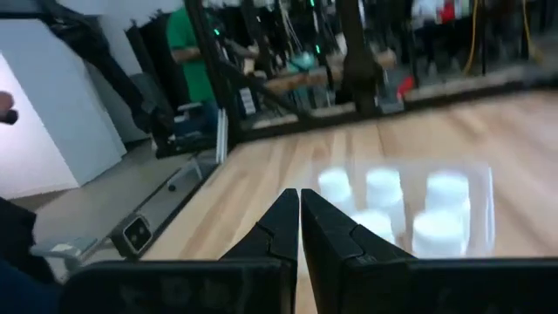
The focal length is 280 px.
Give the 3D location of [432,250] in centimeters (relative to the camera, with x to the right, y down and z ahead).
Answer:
(12.5, 7.6, 22.7)

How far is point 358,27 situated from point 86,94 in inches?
170.34

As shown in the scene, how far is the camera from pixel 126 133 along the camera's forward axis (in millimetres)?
4491

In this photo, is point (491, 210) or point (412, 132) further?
point (412, 132)

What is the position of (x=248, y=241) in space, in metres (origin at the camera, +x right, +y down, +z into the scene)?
(-0.006, 0.020, 0.066)

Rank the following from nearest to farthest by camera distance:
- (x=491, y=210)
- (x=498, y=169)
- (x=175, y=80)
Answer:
(x=491, y=210) < (x=498, y=169) < (x=175, y=80)

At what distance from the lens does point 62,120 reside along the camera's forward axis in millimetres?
3566

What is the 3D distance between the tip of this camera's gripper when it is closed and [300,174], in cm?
44.2

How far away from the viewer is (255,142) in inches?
31.34

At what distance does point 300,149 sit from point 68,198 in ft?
12.83

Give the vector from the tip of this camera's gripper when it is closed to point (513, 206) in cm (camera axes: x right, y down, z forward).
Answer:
(26.9, 4.1, 22.2)

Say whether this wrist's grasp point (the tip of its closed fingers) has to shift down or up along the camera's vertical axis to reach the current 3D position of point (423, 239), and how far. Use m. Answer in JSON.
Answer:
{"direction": "down", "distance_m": 0.050}

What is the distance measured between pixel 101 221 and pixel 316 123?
8.867 feet

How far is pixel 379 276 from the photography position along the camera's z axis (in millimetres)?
47

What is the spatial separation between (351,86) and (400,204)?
0.44 meters

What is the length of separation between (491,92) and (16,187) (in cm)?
519.0

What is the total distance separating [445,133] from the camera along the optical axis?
0.55 metres

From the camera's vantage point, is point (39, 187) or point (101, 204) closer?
point (101, 204)

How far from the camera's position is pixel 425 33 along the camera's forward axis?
3526 mm

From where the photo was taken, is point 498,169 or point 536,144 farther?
point 536,144

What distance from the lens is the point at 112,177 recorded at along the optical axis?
149.19 inches

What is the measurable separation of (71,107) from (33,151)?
0.71 meters

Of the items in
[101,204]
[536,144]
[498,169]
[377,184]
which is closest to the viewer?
[377,184]

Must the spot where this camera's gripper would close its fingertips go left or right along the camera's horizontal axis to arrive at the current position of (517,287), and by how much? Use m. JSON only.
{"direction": "right", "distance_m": 0.019}

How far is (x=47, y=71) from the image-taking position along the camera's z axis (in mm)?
3461

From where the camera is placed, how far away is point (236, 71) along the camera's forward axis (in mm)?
749

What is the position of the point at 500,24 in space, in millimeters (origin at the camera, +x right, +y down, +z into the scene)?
(2776, -1616, 3481)
